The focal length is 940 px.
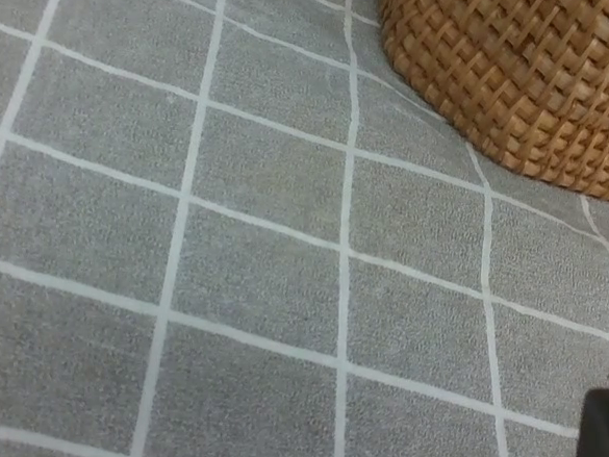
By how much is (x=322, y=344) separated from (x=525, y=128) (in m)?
0.120

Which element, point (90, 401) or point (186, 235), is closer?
point (90, 401)

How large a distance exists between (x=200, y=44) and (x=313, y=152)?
0.053m

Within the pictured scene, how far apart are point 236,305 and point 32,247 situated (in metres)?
0.053

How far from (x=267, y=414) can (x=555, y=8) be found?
16.2 centimetres

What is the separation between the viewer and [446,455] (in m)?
0.248

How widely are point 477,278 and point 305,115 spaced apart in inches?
3.05

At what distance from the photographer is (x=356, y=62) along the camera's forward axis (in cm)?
34.2

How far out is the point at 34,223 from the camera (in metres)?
0.237

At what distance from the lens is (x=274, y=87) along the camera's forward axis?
0.312 meters

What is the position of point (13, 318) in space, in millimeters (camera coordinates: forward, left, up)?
(218, 67, -20)

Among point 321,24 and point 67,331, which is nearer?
point 67,331

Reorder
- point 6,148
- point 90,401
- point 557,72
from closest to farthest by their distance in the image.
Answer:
point 90,401, point 6,148, point 557,72

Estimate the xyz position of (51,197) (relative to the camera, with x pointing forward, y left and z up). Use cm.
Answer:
(24.4, 6.5, 0.8)

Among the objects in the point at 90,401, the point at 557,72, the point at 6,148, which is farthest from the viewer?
the point at 557,72

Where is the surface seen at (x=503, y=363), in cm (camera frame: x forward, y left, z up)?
(27.8, -5.9, -4.0)

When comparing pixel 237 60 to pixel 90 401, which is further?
pixel 237 60

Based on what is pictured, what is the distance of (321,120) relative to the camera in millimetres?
312

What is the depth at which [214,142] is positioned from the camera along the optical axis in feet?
0.929

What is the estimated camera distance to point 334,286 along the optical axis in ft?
0.877

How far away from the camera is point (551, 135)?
0.325m

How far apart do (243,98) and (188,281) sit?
0.079 metres

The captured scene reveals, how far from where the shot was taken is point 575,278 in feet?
1.049
